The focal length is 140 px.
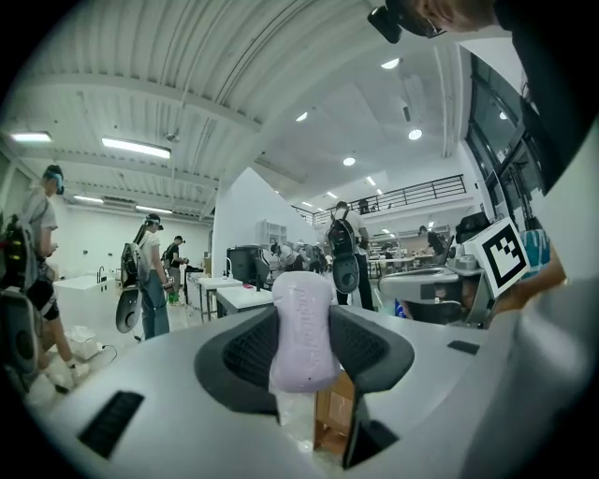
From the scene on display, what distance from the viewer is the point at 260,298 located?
104.7cm

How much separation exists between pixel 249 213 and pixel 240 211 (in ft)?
0.903

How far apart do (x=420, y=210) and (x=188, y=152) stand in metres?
7.207

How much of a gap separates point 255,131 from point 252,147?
0.796 ft

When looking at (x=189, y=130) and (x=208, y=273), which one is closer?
(x=189, y=130)

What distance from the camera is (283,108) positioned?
1184 mm

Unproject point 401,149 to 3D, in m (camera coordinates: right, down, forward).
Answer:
(4.250, -3.771, 4.600)

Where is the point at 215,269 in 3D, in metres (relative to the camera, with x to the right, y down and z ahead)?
(-1.517, 0.565, 2.300)

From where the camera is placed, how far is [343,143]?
5.014 meters

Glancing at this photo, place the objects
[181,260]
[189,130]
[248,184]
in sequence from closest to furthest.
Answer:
[189,130], [181,260], [248,184]

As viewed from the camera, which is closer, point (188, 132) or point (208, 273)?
point (188, 132)

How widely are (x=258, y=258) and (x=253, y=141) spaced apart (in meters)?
1.731

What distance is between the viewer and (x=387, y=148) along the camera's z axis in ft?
16.078

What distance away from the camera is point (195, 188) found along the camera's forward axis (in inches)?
113.82

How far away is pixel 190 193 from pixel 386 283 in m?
4.343

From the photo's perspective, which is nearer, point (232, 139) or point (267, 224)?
point (232, 139)

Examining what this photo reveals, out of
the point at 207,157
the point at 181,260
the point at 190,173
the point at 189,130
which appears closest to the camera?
the point at 189,130

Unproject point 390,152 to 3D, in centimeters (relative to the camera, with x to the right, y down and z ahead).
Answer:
(397.1, -375.9, 499.6)

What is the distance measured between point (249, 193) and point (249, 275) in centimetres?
233.7

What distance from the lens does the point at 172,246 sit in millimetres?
2621

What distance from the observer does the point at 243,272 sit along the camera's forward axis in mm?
2222

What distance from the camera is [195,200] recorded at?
11.529 ft

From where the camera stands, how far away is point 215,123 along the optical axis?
1.378 meters
